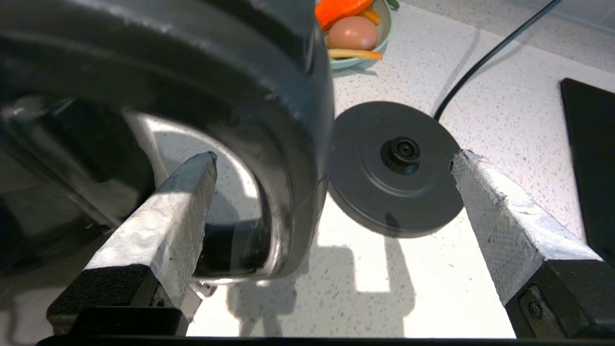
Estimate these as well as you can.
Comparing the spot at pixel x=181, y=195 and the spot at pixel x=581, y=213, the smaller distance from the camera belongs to the spot at pixel x=181, y=195.
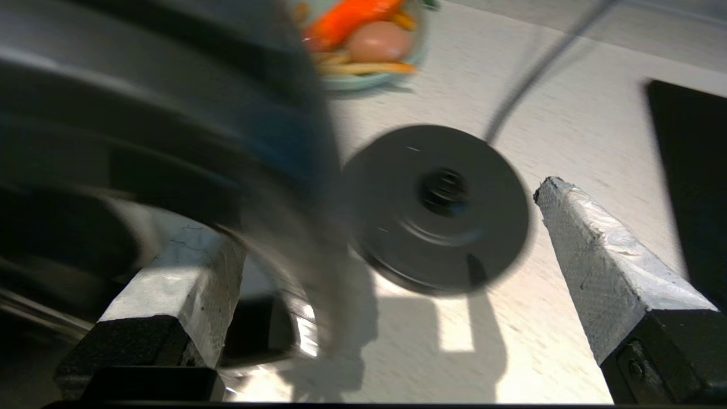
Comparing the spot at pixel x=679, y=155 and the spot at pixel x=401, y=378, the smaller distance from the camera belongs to the spot at pixel x=401, y=378.
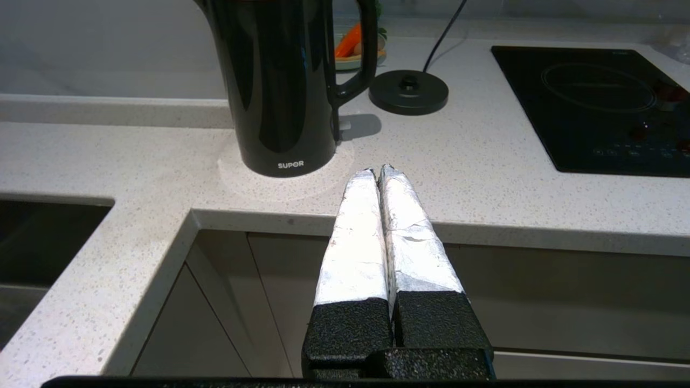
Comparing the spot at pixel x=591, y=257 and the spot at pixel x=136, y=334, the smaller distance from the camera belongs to the spot at pixel x=136, y=334.
